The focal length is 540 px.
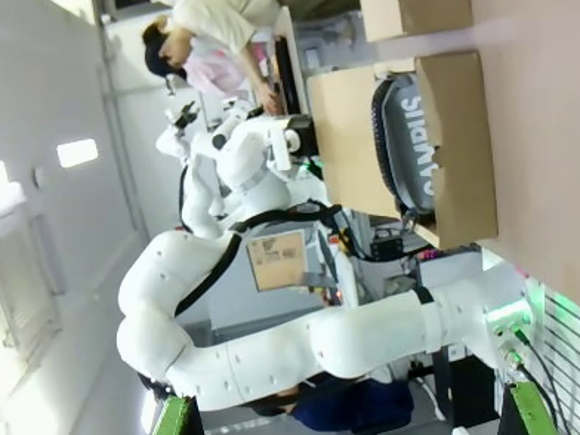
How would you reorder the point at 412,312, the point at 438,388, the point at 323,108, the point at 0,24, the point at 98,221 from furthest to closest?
the point at 98,221 > the point at 0,24 > the point at 438,388 > the point at 323,108 > the point at 412,312

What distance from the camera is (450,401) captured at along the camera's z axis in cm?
227.1

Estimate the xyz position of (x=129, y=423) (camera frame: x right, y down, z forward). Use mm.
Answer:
(-1294, 1611, 3938)

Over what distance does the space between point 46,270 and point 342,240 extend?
1946 millimetres

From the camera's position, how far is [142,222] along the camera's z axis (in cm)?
588.8

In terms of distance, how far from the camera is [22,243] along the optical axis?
2977mm

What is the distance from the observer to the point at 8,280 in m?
2.689

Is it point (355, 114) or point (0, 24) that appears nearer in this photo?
point (355, 114)

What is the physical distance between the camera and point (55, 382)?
293.0 centimetres

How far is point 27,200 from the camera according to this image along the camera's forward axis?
3.164 meters

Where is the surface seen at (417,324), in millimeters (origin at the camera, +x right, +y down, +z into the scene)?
(213, 177, 868)

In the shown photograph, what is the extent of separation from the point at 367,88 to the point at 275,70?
1.704 m

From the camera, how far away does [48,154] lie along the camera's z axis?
12.148 ft

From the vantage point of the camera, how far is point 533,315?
852 millimetres

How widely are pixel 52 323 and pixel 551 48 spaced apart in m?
3.292

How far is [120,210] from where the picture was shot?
17.563 feet

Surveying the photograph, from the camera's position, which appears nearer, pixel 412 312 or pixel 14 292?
pixel 412 312

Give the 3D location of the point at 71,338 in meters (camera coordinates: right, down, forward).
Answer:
(-1.471, 0.782, 3.355)

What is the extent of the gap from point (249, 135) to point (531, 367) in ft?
2.305

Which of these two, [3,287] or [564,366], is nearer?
[564,366]

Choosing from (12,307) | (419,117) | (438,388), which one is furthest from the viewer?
(12,307)

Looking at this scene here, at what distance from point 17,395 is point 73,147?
7.912ft

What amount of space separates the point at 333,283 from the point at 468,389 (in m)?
1.081
